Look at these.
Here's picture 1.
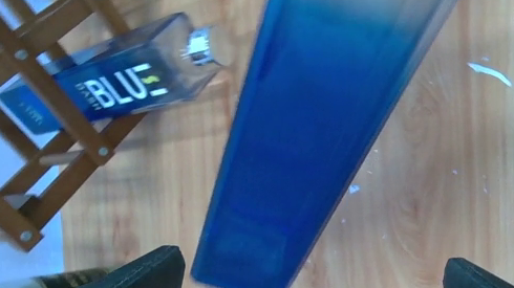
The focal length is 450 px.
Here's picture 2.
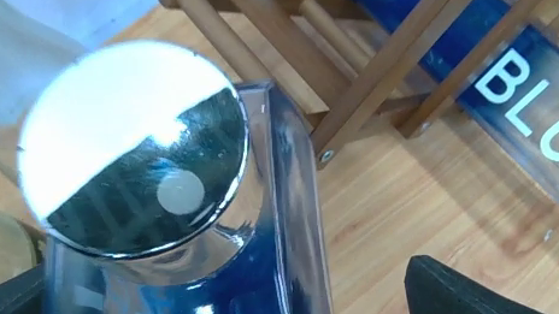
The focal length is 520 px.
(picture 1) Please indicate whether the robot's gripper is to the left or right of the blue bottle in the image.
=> left
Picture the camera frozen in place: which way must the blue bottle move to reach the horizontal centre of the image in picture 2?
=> right
